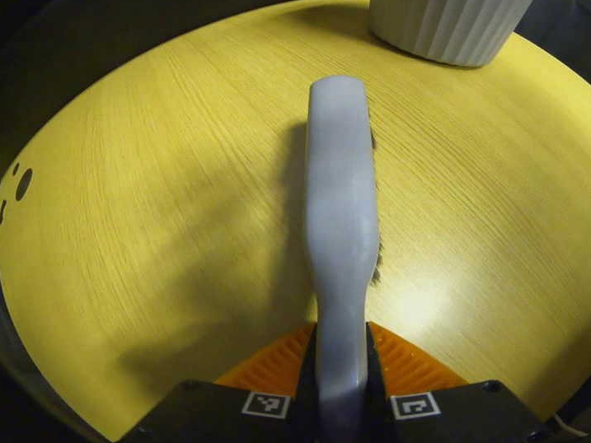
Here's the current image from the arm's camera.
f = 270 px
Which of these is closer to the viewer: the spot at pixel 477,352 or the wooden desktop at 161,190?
spot at pixel 477,352

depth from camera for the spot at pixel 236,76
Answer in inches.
8.3

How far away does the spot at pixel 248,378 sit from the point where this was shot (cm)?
8.7

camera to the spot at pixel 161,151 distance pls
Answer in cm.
18.7

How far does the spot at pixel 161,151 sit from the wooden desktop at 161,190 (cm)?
4.0

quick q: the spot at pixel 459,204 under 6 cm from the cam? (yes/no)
No.

